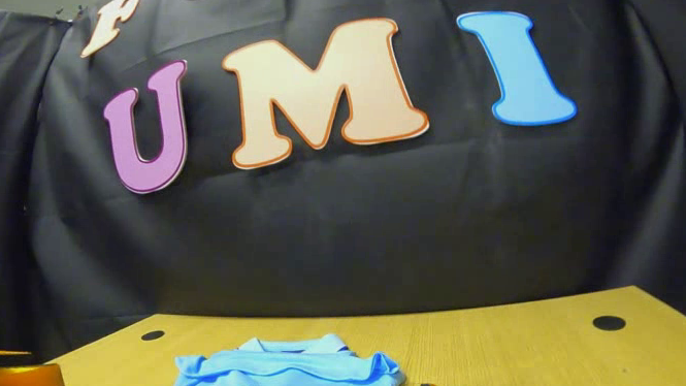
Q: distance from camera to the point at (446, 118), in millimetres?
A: Maybe 542 millimetres.
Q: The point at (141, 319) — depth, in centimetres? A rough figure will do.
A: That's 65 centimetres.
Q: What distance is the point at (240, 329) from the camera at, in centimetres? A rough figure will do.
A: About 55 centimetres from the camera.
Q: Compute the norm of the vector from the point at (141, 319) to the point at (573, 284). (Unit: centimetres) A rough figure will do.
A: Around 98 centimetres, point to point.
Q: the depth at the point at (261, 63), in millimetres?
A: Approximately 599 millimetres.
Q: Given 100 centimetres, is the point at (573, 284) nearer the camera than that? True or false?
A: True.
